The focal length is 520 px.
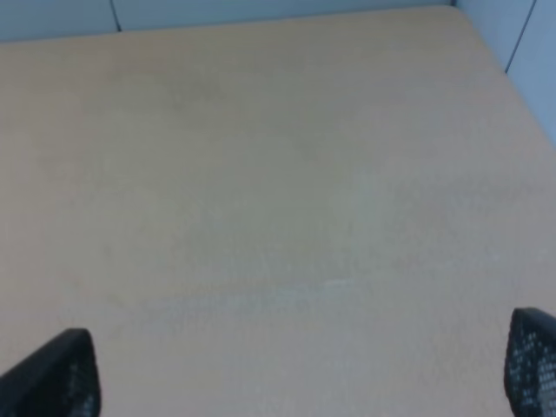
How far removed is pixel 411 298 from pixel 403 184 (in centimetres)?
12.3

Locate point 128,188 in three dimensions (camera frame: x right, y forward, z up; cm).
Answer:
(-13.8, 49.0, 2.2)

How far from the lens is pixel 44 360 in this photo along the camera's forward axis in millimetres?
97

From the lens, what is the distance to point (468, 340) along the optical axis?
0.389 meters

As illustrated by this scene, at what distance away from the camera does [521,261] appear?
1.419 ft

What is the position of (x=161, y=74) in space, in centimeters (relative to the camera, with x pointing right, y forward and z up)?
(-13.2, 60.6, 15.8)

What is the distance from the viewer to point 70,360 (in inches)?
4.04

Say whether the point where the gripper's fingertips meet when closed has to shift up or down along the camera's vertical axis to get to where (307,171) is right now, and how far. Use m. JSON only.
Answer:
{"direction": "up", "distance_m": 0.069}

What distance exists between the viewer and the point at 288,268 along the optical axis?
0.430 metres

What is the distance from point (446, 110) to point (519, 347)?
1.557 feet

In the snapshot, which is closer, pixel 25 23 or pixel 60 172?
pixel 60 172

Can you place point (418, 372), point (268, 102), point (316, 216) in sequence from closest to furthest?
point (418, 372)
point (316, 216)
point (268, 102)

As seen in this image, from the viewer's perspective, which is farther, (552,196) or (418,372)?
(552,196)

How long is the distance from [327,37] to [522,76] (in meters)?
0.228

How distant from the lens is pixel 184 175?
1.641 ft

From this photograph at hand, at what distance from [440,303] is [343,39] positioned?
1.229 feet

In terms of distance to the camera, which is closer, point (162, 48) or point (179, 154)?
point (179, 154)

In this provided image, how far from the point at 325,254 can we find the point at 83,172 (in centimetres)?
24.6

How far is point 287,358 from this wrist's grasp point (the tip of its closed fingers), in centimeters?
27.1

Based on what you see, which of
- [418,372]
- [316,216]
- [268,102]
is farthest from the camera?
[268,102]

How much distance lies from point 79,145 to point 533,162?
1.461 feet

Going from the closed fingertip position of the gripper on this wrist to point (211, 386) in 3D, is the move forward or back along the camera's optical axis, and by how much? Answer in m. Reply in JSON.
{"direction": "forward", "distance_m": 0.248}

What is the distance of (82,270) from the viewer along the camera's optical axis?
1.410 ft

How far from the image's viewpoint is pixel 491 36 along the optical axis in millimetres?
629

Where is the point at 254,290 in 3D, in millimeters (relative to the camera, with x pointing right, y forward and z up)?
(-17, 416, -63)

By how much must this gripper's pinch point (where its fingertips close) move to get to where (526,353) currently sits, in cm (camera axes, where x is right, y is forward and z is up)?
(5.2, 0.0, -0.1)

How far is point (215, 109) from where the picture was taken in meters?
0.565
